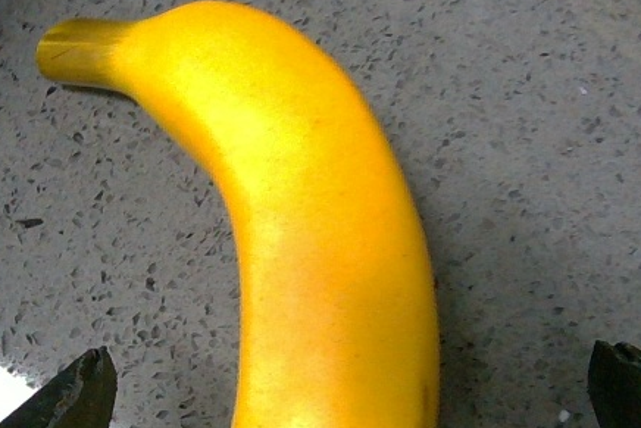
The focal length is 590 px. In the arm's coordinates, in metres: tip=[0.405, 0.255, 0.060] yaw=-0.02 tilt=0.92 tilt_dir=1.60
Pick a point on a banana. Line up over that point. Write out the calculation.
Banana: pixel (315, 283)
Spot straight below the gripper: (332, 360)
Gap right in the picture ~ -0.002 m
Gap up in the picture ~ 0.012 m
Picture right, in the arm's axes = (cos(yaw), sin(yaw)) = (cos(-0.02), sin(-0.02)) = (1.000, -0.020)
Picture up, in the arm's axes = (-sin(yaw), cos(yaw)) = (0.020, 1.000)
Move = gap right * picture right + gap up * picture up = -0.002 * (1.000, -0.020) + 0.012 * (0.020, 1.000) = (-0.002, 0.012) m
New position = tip + move = (0.405, 0.255) + (-0.002, 0.012) = (0.403, 0.267) m
Distance to move = sqrt((-0.002)**2 + 0.012**2) = 0.012 m
Lined up already (within 0.02 m)? 0.012 < 0.02, so yes
